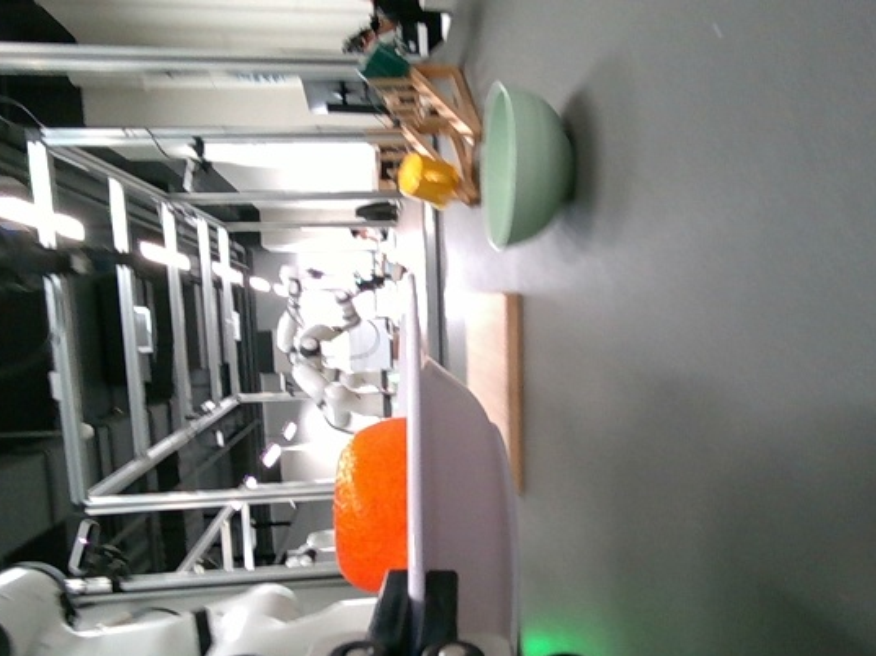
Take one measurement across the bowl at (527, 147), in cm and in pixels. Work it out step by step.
Real size ≈ 11.4 cm
Edges: (526, 90), (526, 239)
Size in pixels = 239 - 90 = 149 px
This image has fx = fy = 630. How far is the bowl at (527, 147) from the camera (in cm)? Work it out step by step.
Distance = focal length · real size / size in pixels = 630 · 11.4 / 149 = 48.2 cm
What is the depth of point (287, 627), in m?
0.809
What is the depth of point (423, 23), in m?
1.280
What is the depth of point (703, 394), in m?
0.317
